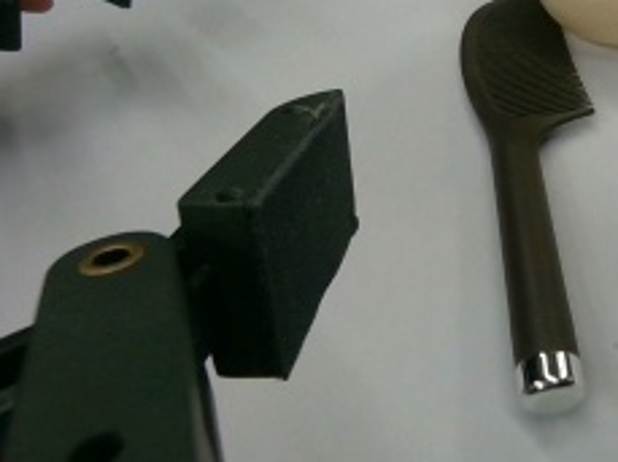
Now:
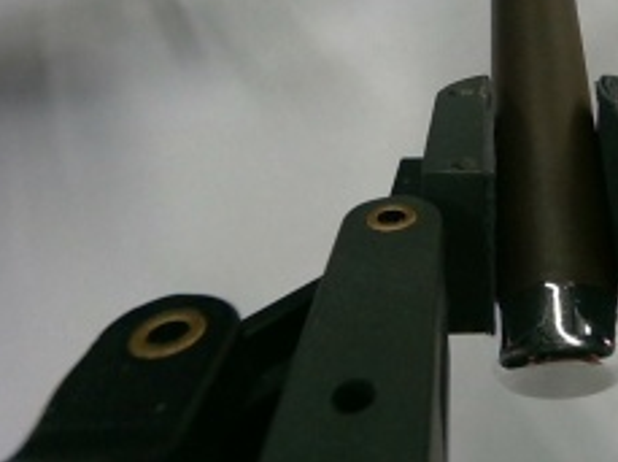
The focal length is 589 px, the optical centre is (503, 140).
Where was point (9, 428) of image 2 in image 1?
hidden
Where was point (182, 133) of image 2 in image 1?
[126, 150]
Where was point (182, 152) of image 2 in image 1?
[126, 163]
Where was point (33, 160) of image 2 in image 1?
[6, 188]
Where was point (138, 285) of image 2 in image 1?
hidden
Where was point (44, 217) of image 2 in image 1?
[16, 226]
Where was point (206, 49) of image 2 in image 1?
[145, 87]
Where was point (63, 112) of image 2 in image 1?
[29, 150]
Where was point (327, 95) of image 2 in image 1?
[241, 105]
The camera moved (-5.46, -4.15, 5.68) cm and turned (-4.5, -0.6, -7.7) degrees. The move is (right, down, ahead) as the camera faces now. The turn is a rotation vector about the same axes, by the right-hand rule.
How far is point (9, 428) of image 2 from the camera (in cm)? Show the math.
Match in image 1: hidden, so can't triangulate
Depth ≈ 17.1 cm
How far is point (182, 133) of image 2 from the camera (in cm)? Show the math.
Match in image 1: (126, 150)
Lens distortion: small
Without the rotation = (126, 150) rotated by (4.5, 0.6, 7.7) degrees = (138, 54)
Shift in y = 54 - 133 = -79 px
Pixels from centre = 54 - 140 = -86 px
Depth = (focal length * move down - pixels from centre * move ahead) / shift = (589 * (-4.15) - (-86) * 5.68) / (-79) = (-2444.35 - (-488.48)) / (-79) = -1955.87 / (-79) = 24.8 cm
